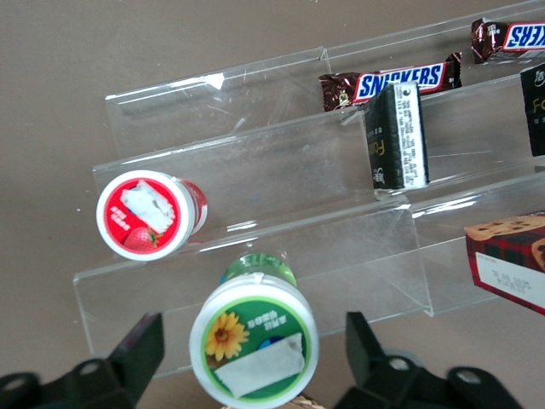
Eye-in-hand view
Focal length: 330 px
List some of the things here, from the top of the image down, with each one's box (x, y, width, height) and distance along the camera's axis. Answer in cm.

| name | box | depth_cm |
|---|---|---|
| clear acrylic display stand | [74, 2, 471, 372] | 36.7 |
| brown candy bar | [471, 19, 74, 45] | 32.5 |
| brown candy bar | [319, 53, 143, 58] | 32.5 |
| black small box | [364, 82, 65, 108] | 22.8 |
| red cookie box | [465, 210, 80, 105] | 18.1 |
| green lidded container | [189, 253, 130, 156] | 13.6 |

